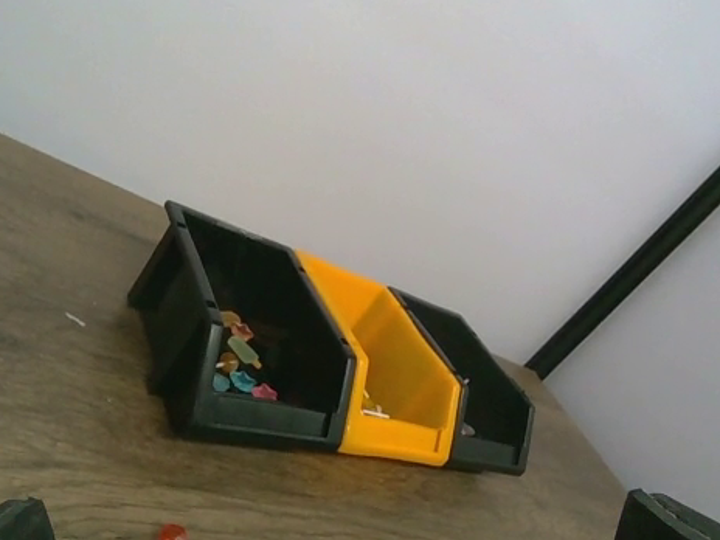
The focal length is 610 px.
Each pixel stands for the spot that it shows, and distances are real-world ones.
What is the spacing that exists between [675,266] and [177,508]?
0.851 metres

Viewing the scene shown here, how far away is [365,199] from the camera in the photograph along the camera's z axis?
74.5 cm

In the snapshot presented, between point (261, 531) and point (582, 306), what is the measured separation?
77.6 centimetres

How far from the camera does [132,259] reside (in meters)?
0.510

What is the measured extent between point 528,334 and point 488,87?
43.7 cm

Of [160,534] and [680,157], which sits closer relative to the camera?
[160,534]

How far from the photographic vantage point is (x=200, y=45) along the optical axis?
23.12 inches

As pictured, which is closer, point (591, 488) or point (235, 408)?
point (235, 408)

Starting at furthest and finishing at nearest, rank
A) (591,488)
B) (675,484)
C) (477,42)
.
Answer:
1. (675,484)
2. (591,488)
3. (477,42)

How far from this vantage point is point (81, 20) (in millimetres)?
541

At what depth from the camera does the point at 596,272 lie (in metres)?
0.964

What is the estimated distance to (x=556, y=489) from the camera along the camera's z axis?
668 mm

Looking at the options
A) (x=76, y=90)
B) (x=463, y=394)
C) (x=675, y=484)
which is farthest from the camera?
(x=675, y=484)

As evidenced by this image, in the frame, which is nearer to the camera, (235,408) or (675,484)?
(235,408)

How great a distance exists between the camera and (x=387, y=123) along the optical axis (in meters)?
0.699

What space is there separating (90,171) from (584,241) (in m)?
0.679

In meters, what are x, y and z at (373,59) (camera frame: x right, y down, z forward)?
(0.013, -0.219, 0.653)

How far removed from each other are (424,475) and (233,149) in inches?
15.18

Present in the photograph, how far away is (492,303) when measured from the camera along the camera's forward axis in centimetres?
92.3

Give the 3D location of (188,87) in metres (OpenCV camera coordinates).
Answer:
(-0.169, -0.179, 0.604)

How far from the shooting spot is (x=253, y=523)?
35.0 cm

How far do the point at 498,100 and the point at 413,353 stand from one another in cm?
35.1

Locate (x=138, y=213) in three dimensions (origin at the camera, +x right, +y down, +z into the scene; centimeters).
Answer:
(-21.5, -5.5, 58.4)
